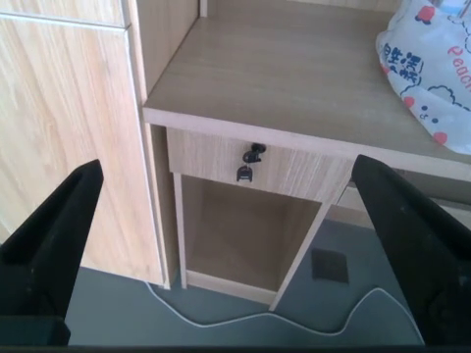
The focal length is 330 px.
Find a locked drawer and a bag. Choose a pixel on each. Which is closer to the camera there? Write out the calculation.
Locked drawer: at (301, 175), depth ≈ 51.0 cm
Bag: at (444, 55), depth ≈ 42.7 cm
Comparison: 42.7 < 51.0
Closer to the camera: bag
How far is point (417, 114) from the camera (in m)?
0.454
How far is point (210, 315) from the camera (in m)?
0.989
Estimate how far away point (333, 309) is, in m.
1.008
